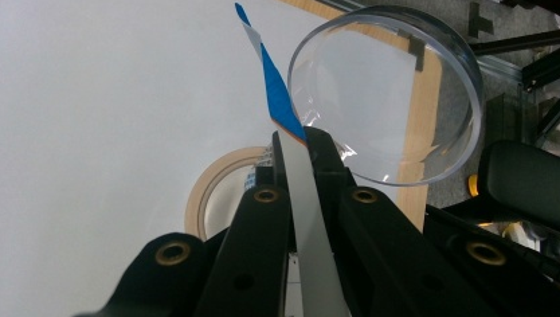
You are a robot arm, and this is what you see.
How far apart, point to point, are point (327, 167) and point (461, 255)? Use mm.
44
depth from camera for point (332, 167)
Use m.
0.095
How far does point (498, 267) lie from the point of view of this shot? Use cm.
5.8
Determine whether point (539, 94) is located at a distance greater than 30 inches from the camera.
Yep.
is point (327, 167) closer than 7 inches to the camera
Yep.
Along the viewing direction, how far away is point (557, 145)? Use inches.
46.4
